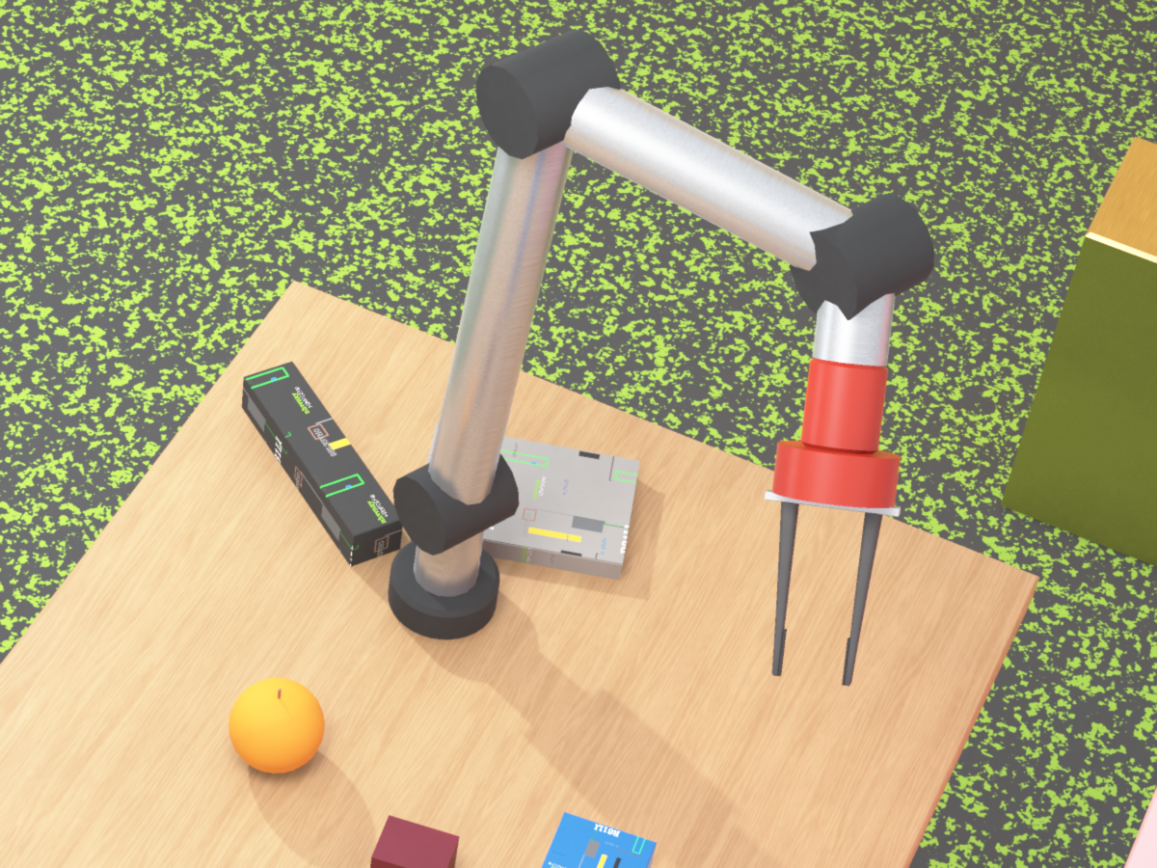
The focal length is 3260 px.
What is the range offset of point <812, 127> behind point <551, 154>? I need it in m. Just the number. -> 1.94
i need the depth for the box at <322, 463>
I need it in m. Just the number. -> 2.65
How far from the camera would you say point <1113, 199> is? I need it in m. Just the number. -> 3.46
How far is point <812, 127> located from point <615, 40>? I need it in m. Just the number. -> 0.29
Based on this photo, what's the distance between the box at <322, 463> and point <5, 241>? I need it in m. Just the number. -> 1.29
